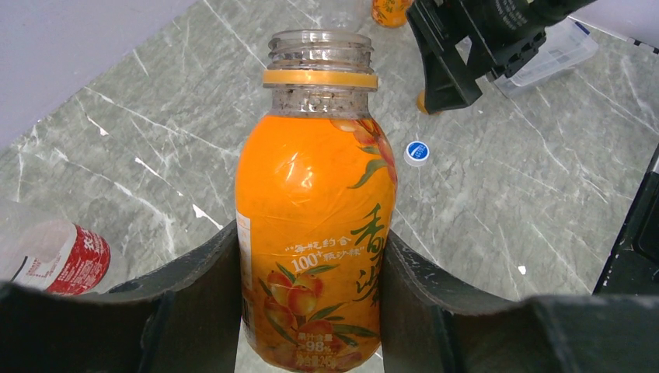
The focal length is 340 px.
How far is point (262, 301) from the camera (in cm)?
11.4
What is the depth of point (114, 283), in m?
0.357
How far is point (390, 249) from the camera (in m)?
0.111
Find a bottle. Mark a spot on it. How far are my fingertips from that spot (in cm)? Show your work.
Where the fingertips would meet: pixel (314, 228), depth: about 14.9 cm
Bottle: pixel (315, 202), depth: about 9.9 cm
Forward = object depth - fingertip depth = 9.9 - 14.9 = -5.0 cm
Right of the fingertips: about 0.2 cm
Down from the fingertips: about -1.3 cm
Total distance = sqrt(forward^2 + right^2 + down^2) = sqrt((-5.0)^2 + 0.2^2 + (-1.3)^2) = 5.2 cm
